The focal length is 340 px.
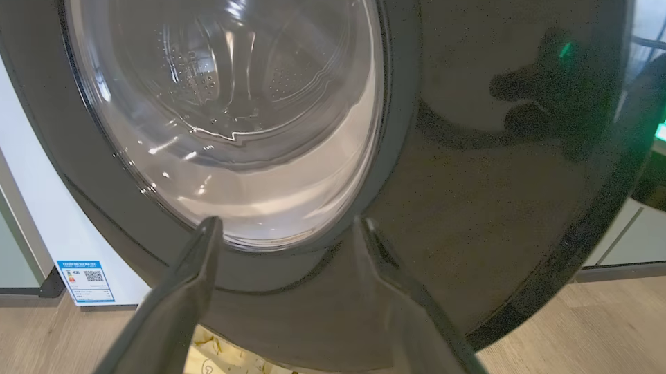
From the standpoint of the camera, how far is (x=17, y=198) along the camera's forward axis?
0.407m

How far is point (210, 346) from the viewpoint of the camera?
449 mm

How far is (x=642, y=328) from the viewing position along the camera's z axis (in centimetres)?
75.4

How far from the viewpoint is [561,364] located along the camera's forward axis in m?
0.656

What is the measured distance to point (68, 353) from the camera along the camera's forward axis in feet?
1.687

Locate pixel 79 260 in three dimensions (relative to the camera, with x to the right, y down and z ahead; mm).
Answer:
(-396, 118, 488)

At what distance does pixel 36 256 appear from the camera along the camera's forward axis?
47.7cm

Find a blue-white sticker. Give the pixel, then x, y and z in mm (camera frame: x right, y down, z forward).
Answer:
(86, 280), at (-406, 157, 516)

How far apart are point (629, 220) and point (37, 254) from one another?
1.052 m

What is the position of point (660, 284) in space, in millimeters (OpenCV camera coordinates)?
(787, 235, 880)

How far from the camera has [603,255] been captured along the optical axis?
0.753 m

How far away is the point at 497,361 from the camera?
0.642 m
